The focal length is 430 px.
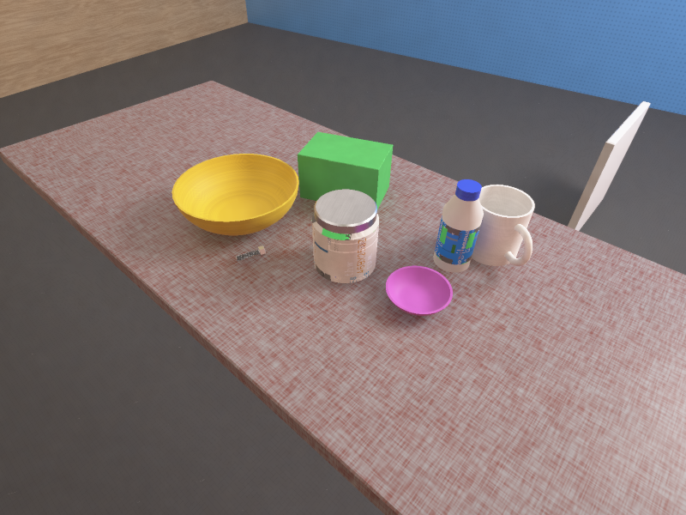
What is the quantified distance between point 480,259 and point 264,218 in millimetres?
311

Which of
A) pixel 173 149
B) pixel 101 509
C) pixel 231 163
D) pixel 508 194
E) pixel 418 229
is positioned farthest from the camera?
pixel 101 509

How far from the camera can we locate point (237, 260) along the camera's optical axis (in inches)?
23.75

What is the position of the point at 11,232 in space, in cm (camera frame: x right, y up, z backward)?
(-146.5, 11.2, -189.4)

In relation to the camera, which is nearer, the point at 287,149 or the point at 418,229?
the point at 418,229

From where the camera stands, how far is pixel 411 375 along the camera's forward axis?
47.5cm

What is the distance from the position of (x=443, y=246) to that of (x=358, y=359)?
7.76 inches

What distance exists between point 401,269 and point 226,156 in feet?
1.175

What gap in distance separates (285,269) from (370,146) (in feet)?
0.832

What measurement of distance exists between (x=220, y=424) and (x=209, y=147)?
81.1 centimetres

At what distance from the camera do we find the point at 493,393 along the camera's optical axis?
460mm

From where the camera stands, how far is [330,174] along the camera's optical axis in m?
0.679

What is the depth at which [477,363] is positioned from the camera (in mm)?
488

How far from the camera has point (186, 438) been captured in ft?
3.993

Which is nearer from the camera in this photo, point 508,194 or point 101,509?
point 508,194

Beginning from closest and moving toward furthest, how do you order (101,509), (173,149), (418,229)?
(418,229) → (173,149) → (101,509)

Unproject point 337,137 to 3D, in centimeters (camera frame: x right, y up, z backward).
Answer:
(-0.9, 20.1, -71.9)

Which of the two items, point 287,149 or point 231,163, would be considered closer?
point 231,163

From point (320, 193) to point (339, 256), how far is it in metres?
0.202

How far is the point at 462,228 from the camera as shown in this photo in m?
0.546

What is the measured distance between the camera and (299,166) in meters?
0.689

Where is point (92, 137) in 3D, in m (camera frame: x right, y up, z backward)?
(-0.518, 0.247, -0.885)

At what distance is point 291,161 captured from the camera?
2.691 feet
